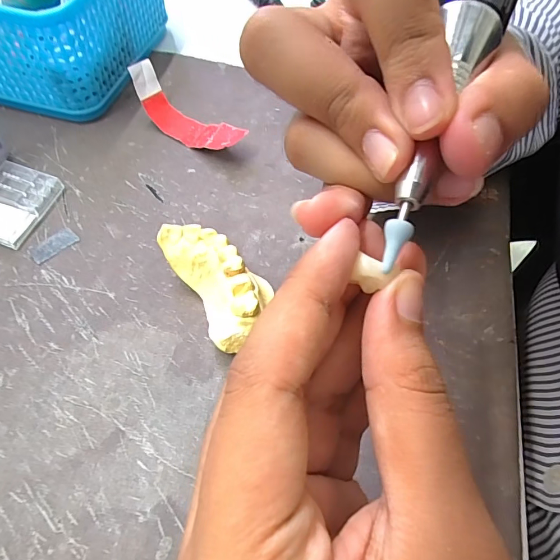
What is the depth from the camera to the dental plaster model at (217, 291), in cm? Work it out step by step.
Opposite edges: (165, 224), (237, 353)
Physical size across the view ≈ 6.9 cm
Size in the image = √((237 - 165)² + (353 - 224)²) = 148 px
Focal length ≈ 410 px
Depth = focal length · physical size / size in the image = 410 · 6.9 / 148 = 19.1 cm
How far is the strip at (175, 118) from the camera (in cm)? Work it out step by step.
Opposite edges: (127, 69), (233, 145)
Physical size across the view ≈ 7.9 cm
Size in the image = √((233 - 127)² + (145 - 69)²) = 130 px
Depth = focal length · physical size / size in the image = 410 · 7.9 / 130 = 24.9 cm
